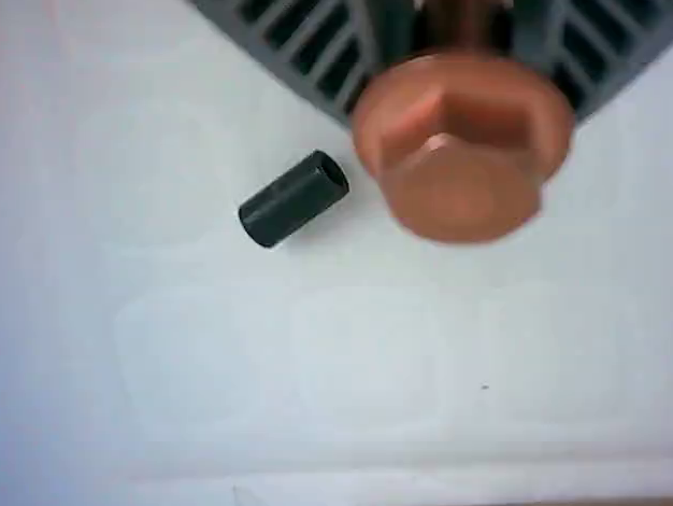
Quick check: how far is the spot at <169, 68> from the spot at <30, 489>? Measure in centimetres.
Approx. 26.2 cm
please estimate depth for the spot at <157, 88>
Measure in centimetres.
Approx. 31.1 cm
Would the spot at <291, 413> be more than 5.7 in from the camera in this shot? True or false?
True
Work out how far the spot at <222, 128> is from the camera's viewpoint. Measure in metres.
Approx. 0.311 m
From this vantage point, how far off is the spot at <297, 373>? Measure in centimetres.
Approx. 30.7 cm
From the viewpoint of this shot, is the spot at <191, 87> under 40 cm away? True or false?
True
